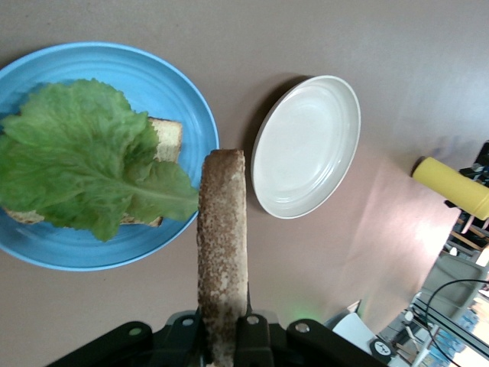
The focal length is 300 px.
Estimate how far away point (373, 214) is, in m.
0.668
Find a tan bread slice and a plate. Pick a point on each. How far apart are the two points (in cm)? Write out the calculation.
Tan bread slice: at (221, 218), depth ≈ 11.7 cm
Plate: at (306, 141), depth ≈ 41.9 cm
Offset across the image ≈ 12.1 cm
Depth offset = 41.9 - 11.7 = 30.2 cm
Total distance = √(offset across the image² + depth offset²) = √(12.1² + 30.2²) = 32.5 cm
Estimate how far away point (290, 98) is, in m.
0.362
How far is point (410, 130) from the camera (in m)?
0.613
